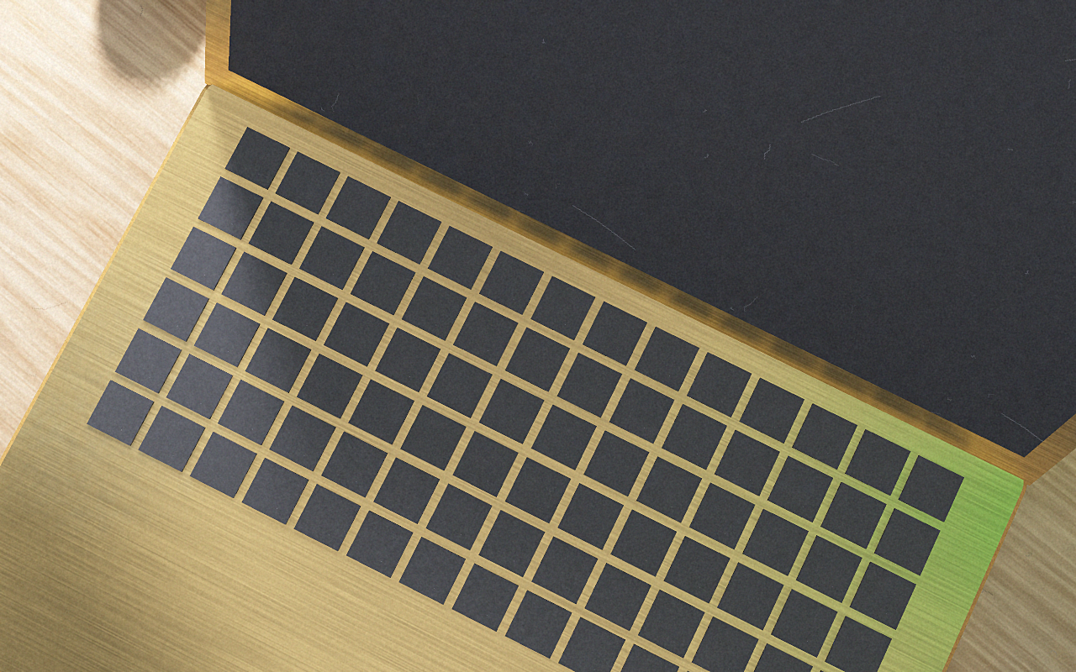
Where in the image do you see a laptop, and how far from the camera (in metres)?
[564,344], 0.359 metres

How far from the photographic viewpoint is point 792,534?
13.83 inches

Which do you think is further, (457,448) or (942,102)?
(457,448)

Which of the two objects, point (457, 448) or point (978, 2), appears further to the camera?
point (457, 448)

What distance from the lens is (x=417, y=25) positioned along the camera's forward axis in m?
0.319

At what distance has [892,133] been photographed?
285 millimetres

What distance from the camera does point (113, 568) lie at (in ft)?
1.150

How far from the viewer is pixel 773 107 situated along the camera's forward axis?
0.293 meters

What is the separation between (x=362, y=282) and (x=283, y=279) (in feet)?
0.086

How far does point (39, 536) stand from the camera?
0.351 metres

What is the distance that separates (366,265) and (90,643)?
5.89 inches

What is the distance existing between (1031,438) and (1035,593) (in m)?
0.059

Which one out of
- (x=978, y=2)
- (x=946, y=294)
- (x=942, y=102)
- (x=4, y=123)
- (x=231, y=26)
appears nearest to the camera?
(x=978, y=2)

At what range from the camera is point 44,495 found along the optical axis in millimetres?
353

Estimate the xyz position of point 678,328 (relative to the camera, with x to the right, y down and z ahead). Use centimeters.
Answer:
(4.6, -0.3, 36.0)

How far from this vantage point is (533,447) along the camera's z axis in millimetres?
354

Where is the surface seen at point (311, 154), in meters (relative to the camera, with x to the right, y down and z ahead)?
(-0.076, -0.061, 0.366)

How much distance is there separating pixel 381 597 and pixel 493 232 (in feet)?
0.408
